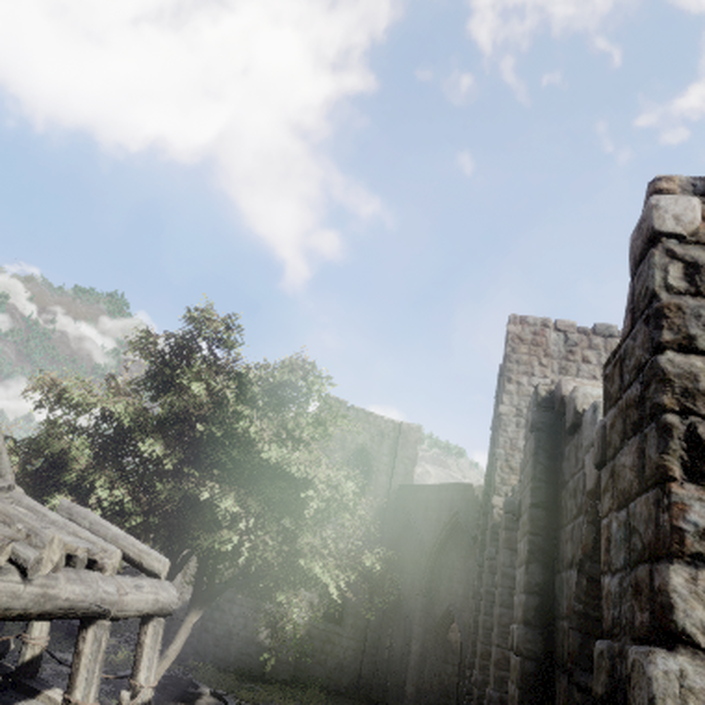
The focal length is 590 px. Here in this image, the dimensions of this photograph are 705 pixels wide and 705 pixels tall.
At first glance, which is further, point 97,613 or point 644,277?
point 97,613

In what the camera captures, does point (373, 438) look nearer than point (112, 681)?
No

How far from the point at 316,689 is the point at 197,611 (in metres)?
12.0

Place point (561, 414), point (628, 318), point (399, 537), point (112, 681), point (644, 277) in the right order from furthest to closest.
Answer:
point (399, 537) > point (112, 681) > point (561, 414) > point (628, 318) > point (644, 277)

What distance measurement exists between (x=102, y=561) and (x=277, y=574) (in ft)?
33.2

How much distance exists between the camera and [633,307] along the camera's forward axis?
385 centimetres

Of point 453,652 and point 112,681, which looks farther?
point 453,652

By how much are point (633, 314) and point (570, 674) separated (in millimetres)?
4265

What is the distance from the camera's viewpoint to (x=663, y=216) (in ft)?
11.6

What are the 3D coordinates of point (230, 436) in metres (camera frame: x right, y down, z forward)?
(-3.49, 2.25, 16.80)

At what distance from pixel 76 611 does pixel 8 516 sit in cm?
166

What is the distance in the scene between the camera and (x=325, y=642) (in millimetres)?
31108

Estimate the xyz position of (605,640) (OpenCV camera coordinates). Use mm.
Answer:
(1421, 1614, 3885)

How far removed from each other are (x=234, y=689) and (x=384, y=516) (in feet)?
37.3

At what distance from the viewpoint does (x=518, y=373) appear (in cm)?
1912

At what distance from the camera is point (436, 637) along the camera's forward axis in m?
28.2

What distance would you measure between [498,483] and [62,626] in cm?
2179

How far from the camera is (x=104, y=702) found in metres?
19.6

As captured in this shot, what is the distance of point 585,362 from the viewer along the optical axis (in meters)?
19.3

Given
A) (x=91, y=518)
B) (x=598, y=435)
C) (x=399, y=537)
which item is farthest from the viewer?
(x=399, y=537)

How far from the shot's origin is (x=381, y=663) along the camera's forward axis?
31.1 metres

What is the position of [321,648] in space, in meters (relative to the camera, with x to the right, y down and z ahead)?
(-1.75, 13.97, 30.99)

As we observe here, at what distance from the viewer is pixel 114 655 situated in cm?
2613
